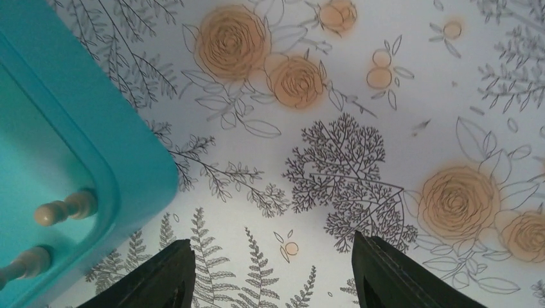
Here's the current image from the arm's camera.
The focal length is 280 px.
Measured left/right from the fingertips, the teal tray located at 80,144 sits 7.2 centimetres to the left.
In the wrist camera image, the vertical offset of the teal tray located at 80,144 from the gripper's pointing line is 3.3 centimetres up.
The teal tray located at 80,144 has a depth from the camera of 9.9 centimetres.
